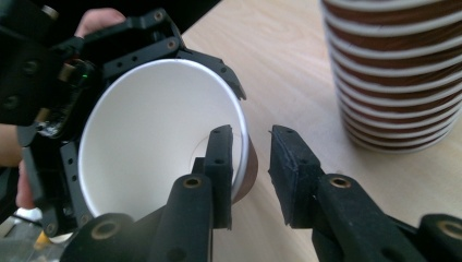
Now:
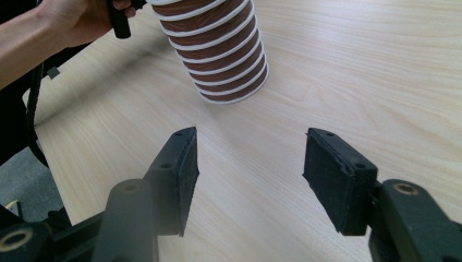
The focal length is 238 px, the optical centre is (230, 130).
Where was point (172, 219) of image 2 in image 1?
on the gripper
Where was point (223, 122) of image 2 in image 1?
[383, 180]
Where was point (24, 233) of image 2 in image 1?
on the gripper
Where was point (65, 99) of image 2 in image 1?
hidden
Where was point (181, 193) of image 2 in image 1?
on the gripper
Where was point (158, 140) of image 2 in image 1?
hidden
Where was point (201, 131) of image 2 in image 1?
hidden
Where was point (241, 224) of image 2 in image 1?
out of view
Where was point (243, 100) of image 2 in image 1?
[413, 153]
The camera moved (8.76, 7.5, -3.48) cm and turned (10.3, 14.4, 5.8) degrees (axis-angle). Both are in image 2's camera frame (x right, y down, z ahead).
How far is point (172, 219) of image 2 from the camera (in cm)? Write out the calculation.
In image 1: it moves with the camera, so can't triangulate
Depth ≈ 7.9 cm
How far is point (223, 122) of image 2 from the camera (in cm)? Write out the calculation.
In image 1: (383, 180)
Lens distortion: small
With the camera's turn undone = (383, 180) rotated by (-10.3, -14.4, -5.8) degrees = (319, 206)
Shift in x = 319 - 223 = 96 px
Pixels from centre = 319 - 230 = 89 px
Depth = (focal length × move right - pixels from centre × move ahead) / shift = (238 × 8.76 - 89 × (-3.48)) / 96 = (2084.88 - (-309.72)) / 96 = 2394.6 / 96 = 24.9 cm
